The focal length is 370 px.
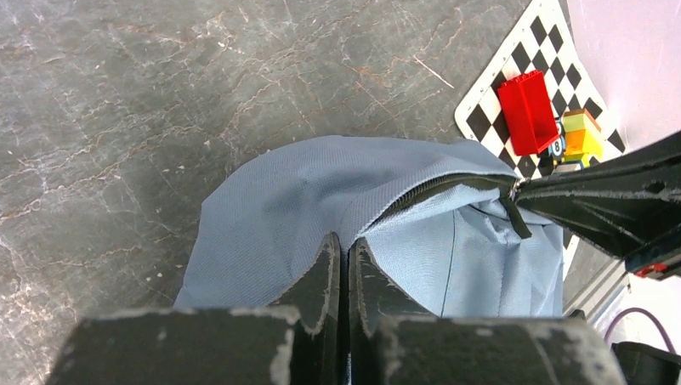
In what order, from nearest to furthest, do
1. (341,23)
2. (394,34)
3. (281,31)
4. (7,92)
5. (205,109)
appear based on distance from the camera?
1. (7,92)
2. (205,109)
3. (281,31)
4. (341,23)
5. (394,34)

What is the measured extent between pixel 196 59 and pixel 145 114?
2.22 inches

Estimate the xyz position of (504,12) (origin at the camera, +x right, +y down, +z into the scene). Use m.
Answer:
(0.227, -0.249, 0.500)

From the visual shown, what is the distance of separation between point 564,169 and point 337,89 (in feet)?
1.31

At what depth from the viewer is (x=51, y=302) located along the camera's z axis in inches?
8.89

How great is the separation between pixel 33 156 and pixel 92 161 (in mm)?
29

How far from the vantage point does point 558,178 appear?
24.3 centimetres

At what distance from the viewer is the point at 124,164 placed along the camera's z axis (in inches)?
9.83

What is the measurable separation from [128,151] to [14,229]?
0.251 feet

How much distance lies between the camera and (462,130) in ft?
1.44

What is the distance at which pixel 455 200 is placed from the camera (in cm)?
23.6

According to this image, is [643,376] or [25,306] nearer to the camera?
[25,306]

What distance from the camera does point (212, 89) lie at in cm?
28.3

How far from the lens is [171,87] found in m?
0.27

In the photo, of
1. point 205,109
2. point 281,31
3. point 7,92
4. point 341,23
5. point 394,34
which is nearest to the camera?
point 7,92

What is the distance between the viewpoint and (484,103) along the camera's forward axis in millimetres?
464

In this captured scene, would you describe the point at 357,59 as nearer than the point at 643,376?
Yes

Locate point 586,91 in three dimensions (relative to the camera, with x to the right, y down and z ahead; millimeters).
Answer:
(428, -176, 625)

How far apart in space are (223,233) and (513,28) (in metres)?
0.50

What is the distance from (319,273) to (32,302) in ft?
0.72

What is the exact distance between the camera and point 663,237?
21.4 cm

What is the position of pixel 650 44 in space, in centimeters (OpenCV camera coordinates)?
(49.3, -23.5, 56.8)

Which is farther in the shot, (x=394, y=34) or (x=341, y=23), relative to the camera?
(x=394, y=34)
